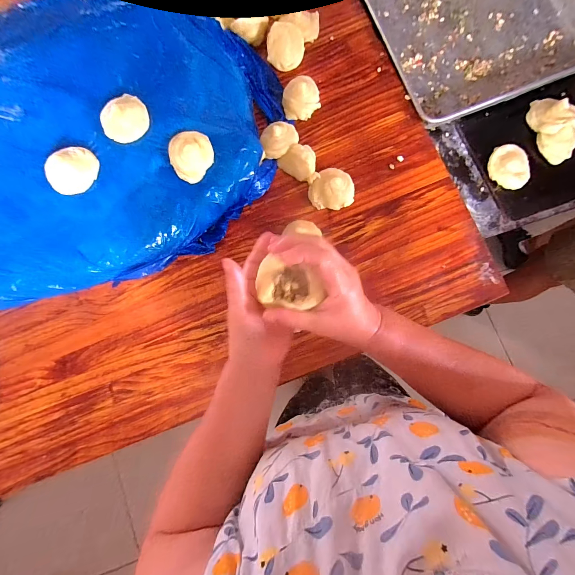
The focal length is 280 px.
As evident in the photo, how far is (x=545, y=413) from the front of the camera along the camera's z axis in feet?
0.83

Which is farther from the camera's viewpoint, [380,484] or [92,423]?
[92,423]

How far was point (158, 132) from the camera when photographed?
1.640 feet

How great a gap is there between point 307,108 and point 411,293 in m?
0.43

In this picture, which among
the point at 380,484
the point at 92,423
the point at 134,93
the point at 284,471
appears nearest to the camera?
the point at 380,484

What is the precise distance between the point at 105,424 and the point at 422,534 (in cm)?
60.1

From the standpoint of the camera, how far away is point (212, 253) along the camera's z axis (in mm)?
565

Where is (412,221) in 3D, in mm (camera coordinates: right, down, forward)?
(243, -128, 543)

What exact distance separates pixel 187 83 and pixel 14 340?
62.5cm

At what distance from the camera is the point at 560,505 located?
0.569 ft

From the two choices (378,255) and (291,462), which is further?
(378,255)

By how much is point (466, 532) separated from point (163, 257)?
1.845 feet

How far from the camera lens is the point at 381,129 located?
578 mm

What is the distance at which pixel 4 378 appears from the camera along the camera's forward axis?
1.875 feet

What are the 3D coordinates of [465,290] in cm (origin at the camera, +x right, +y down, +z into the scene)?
(33.3, 0.5, 52.2)

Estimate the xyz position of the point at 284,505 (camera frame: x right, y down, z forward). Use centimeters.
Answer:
(-0.2, 16.8, 21.5)

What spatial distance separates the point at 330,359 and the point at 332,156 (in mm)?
413

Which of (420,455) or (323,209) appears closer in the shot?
(420,455)

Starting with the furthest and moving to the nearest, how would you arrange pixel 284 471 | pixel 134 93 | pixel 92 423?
pixel 92 423, pixel 134 93, pixel 284 471

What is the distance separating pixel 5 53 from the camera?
54.3cm

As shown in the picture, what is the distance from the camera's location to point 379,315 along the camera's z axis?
1.006ft

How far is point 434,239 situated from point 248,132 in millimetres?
410

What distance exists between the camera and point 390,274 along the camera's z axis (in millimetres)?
537
